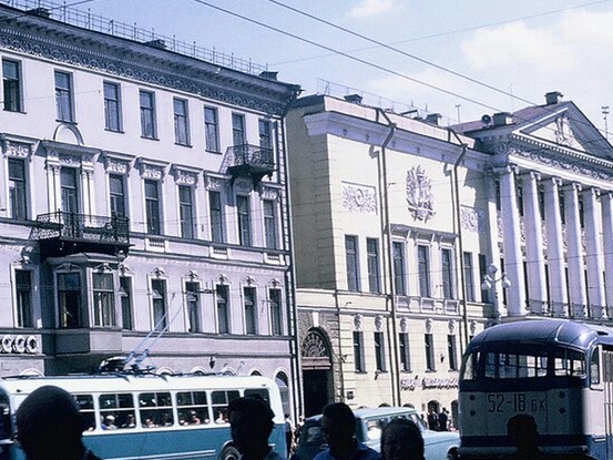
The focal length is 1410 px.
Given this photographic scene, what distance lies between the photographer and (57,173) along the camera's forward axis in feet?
148

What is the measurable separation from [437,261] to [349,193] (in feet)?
26.3

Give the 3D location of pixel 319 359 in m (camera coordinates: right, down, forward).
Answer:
(0.53, 5.19, 56.42)

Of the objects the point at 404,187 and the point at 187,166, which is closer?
the point at 187,166

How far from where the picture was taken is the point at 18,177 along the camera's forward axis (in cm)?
4383

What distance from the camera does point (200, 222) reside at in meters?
51.3

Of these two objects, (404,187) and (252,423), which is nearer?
(252,423)

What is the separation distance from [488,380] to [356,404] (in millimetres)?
31161

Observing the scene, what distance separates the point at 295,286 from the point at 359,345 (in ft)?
13.7

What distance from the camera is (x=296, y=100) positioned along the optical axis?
58082 millimetres

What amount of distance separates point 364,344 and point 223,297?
861 centimetres

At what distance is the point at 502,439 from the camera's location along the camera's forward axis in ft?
84.7

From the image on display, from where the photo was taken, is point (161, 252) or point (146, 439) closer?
point (146, 439)

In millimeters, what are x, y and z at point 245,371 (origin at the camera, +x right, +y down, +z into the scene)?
(-2278, 5301, 52615)

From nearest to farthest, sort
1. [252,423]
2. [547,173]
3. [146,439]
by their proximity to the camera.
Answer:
[252,423] → [146,439] → [547,173]

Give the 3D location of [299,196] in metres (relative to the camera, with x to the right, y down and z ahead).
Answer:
(-0.28, -1.38, 58.54)

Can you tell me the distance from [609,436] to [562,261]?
52124mm

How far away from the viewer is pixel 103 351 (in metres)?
44.6

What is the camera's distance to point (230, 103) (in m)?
53.7

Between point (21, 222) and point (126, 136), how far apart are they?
6.15 metres

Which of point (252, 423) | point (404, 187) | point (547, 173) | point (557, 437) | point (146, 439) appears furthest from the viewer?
point (547, 173)

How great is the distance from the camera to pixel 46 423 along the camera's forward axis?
434cm

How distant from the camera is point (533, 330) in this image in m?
26.6
